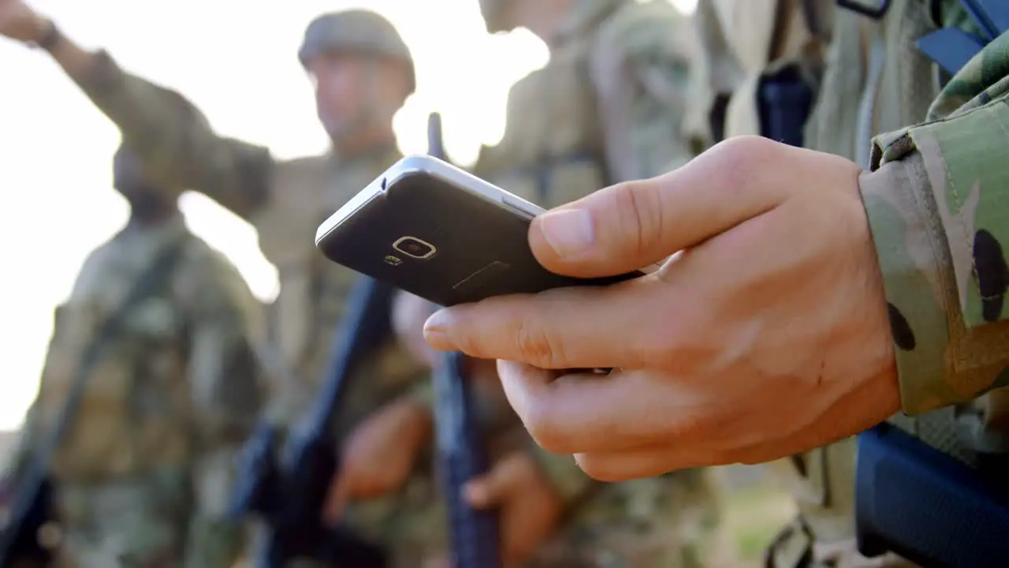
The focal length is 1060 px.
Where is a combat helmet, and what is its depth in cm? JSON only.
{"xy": [356, 39], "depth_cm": 253.0}
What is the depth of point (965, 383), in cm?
94.0
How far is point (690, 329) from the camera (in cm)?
92.9
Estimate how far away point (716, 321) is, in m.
0.928
